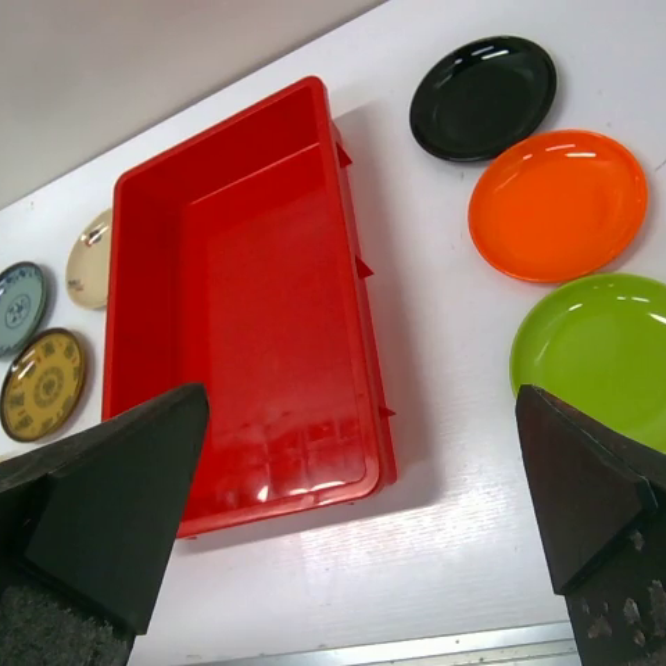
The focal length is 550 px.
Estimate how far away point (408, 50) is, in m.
0.630
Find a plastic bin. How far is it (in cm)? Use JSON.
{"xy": [146, 305], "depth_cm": 61.5}
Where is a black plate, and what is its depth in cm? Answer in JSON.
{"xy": [483, 95], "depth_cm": 55.7}
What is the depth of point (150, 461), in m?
0.116
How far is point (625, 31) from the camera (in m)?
0.519
